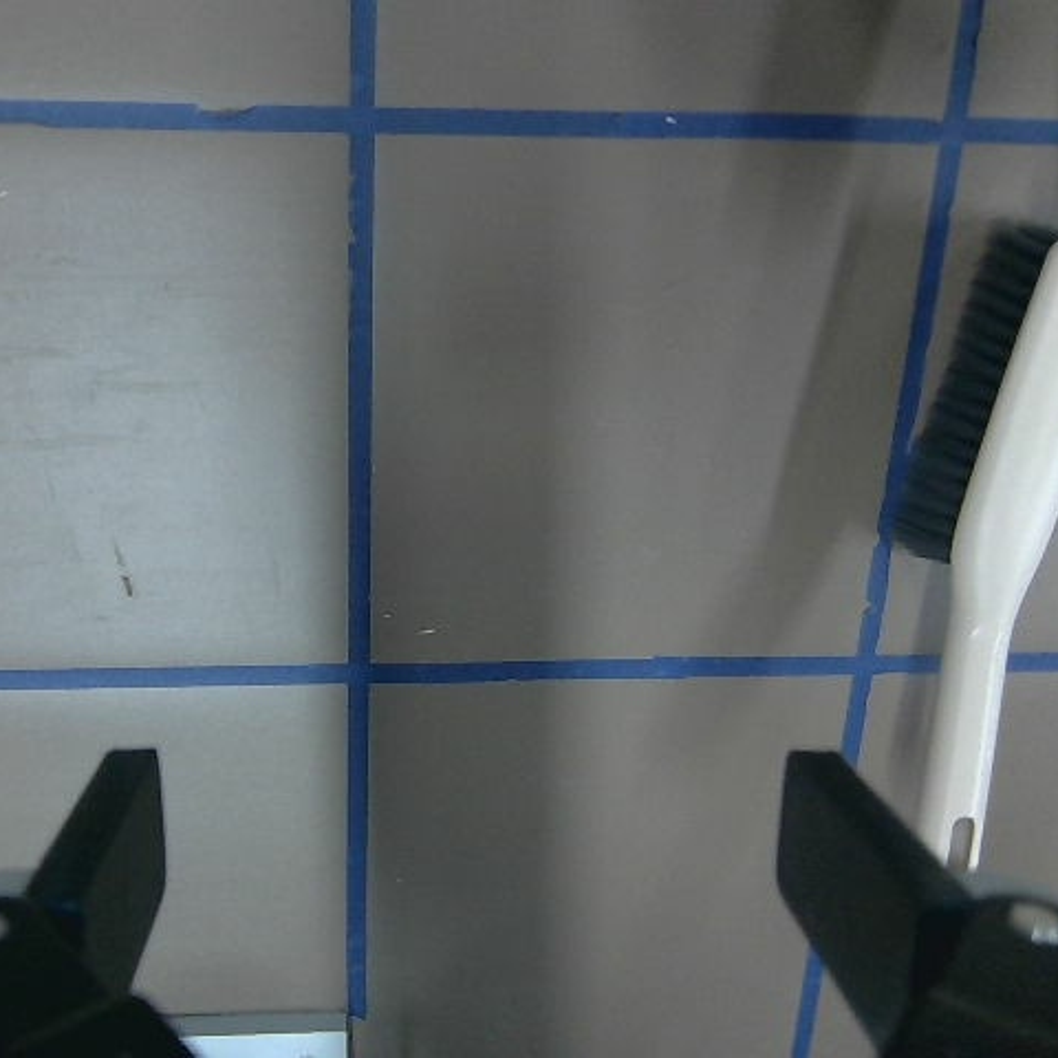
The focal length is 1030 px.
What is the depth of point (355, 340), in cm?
42.3
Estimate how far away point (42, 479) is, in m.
0.432
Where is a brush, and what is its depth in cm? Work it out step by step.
Position in the image: (992, 457)
Edge pixels: (893, 522), (1039, 558)
Size in pixels = √((1039 - 893)² + (558 - 522)²) = 150 px
Physical size ≈ 6.1 cm
Depth = focal length · physical size / size in pixels = 1030 · 6.1 / 150 = 41.9 cm
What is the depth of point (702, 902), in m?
0.518
